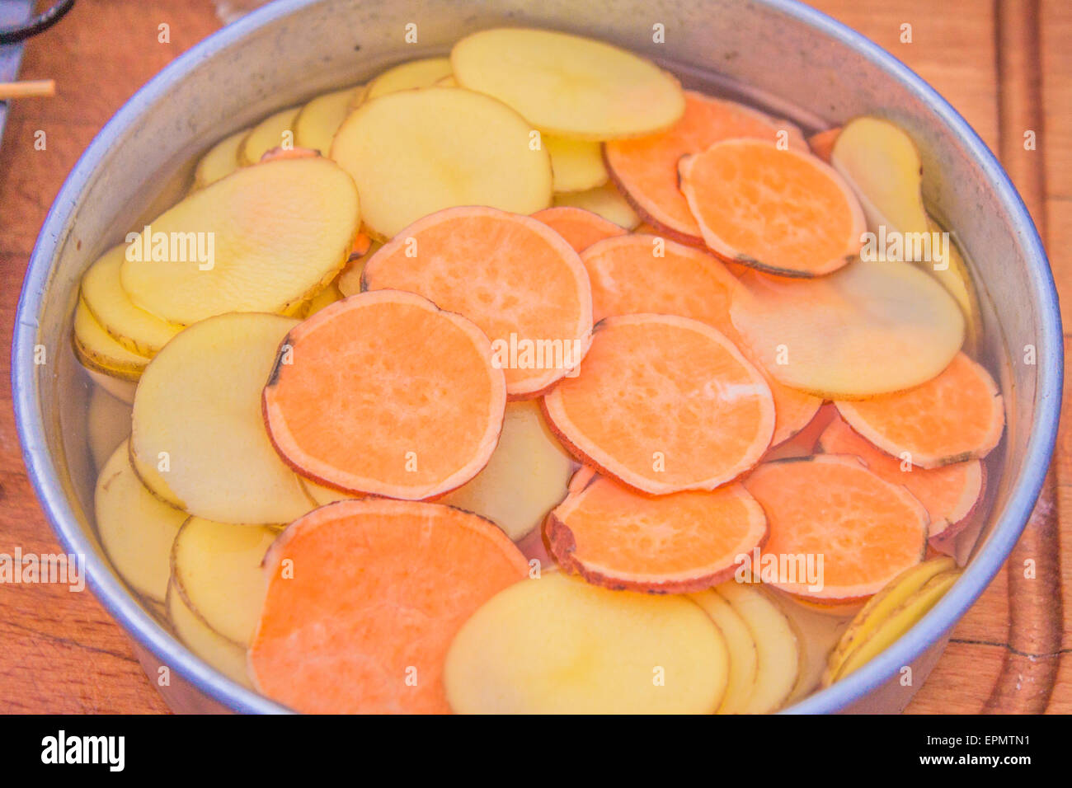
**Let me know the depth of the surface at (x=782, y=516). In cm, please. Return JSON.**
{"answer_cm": 41.0}

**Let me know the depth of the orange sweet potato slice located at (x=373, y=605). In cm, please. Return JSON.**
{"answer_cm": 38.2}

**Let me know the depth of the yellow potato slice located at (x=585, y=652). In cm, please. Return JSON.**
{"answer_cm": 38.0}

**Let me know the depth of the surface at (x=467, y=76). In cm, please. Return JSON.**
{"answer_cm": 46.2}

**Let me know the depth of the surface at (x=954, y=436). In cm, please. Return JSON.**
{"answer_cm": 42.2}

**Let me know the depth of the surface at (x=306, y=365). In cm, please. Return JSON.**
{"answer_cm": 39.8}

